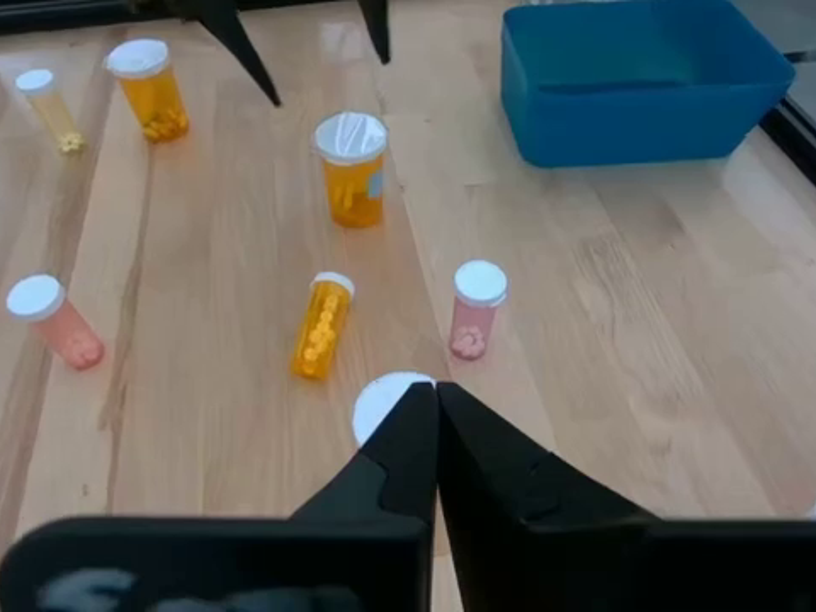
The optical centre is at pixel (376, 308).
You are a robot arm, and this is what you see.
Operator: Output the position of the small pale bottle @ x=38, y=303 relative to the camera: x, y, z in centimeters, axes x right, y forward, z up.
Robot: -17.4, 28.0, 0.3
